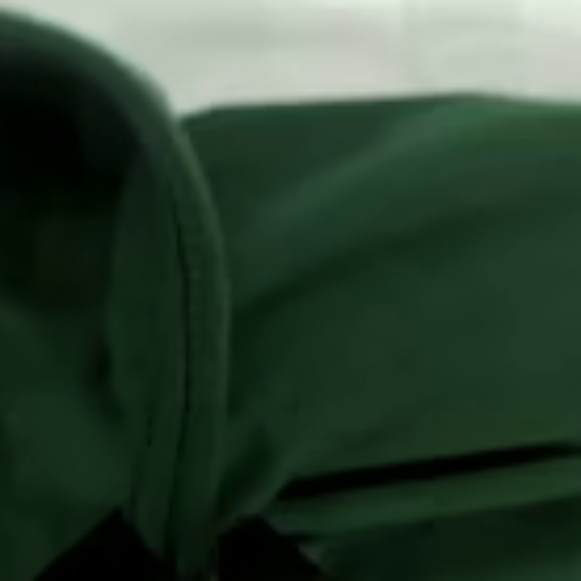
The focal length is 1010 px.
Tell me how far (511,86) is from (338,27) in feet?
0.183

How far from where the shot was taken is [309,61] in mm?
253

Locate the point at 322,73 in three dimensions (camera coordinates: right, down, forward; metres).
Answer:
(0.008, -0.053, 0.254)

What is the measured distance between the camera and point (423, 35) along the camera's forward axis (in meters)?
0.268

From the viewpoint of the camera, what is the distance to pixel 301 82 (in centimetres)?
25.2

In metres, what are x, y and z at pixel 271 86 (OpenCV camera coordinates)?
(-0.005, -0.049, 0.248)

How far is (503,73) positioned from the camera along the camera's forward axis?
0.925ft

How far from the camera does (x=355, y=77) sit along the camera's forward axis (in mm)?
259

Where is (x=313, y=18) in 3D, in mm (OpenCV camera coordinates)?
(5, -66, 253)

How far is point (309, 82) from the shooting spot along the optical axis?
9.95 inches

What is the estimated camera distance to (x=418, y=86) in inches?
10.56

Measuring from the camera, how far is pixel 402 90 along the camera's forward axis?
0.872 ft

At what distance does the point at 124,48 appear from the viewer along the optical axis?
0.749ft
